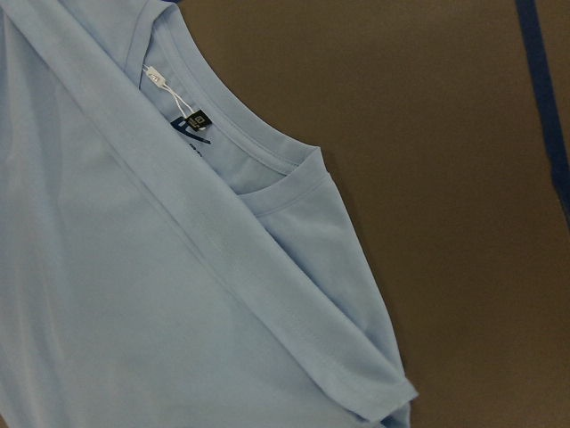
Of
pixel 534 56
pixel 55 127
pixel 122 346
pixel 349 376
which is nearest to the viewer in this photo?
pixel 534 56

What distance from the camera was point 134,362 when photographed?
322 millimetres

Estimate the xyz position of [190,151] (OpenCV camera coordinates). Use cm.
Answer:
(-7.1, -4.6, 30.6)

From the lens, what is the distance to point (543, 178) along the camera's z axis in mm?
236

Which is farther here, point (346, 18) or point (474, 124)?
point (346, 18)

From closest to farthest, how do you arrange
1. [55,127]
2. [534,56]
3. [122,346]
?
[534,56]
[122,346]
[55,127]

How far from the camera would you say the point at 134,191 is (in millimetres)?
320

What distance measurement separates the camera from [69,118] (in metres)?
0.343

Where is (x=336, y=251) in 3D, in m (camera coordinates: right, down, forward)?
(0.033, 0.025, 0.272)

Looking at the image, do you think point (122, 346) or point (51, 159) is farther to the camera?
point (51, 159)

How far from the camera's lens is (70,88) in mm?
341

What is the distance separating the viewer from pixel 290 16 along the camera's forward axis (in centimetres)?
28.3

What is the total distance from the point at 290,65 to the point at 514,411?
0.258m

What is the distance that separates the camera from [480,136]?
24.7cm

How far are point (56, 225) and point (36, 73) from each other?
0.432 ft

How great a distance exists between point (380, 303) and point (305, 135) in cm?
12.2

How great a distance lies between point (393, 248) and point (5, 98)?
355 mm

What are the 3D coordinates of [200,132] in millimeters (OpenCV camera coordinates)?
(-63, -59, 304)

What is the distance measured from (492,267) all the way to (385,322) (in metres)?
0.073

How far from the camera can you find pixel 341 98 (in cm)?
27.3

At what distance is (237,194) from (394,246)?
114 millimetres

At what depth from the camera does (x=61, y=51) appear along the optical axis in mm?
344
